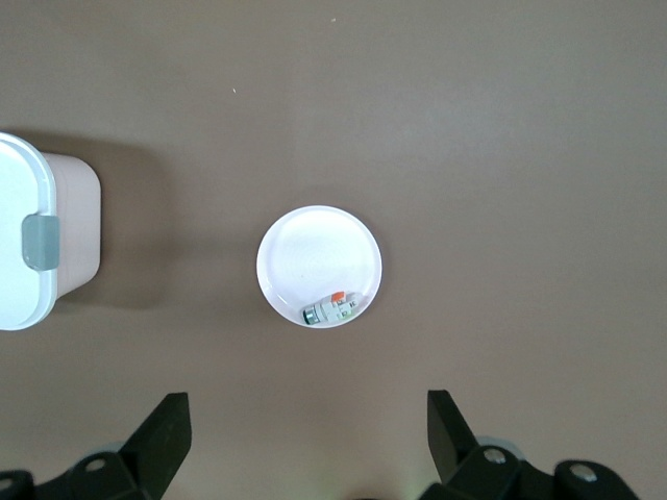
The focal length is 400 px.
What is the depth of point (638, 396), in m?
0.616
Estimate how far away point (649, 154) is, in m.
0.552
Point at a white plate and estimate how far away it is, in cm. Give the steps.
Location: (318, 252)
Endpoints: (256, 267), (380, 267)
Apparent size = 380 − 256 = 124 px
True size ≈ 18.3 cm
Distance = focal length × true size ÷ apparent size = 400 × 18.3 ÷ 124 = 59.0 cm
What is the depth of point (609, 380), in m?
0.614
